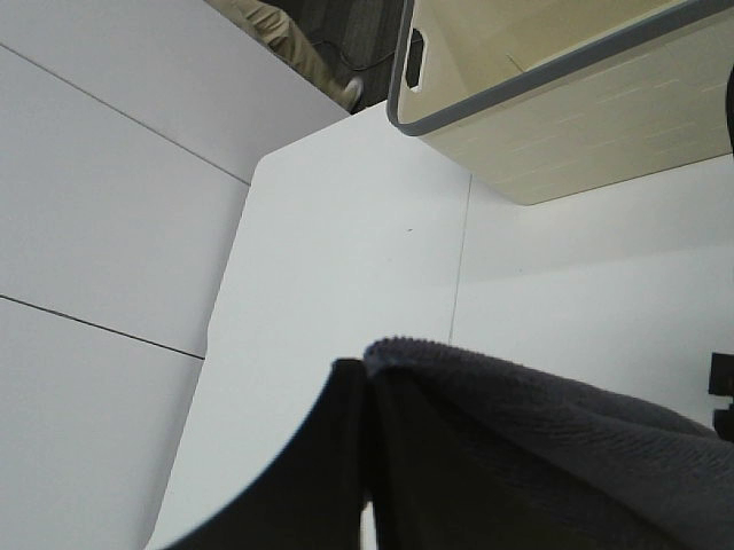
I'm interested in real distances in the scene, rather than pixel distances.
Could you work out the distance between the spot at pixel <135, 259> and the spot at pixel <162, 411>?
28.4 cm.

What's the depth of the spot at pixel <138, 190> in this frame?
109.4 cm.

please estimate depth for the spot at pixel <162, 411>
103.2 cm.

Tell me the distance from the viewpoint to the spot at pixel <725, 282>.
49.5 cm.

Which is closer: the spot at pixel <29, 417>, the spot at pixel <135, 259>?
The spot at pixel <29, 417>.

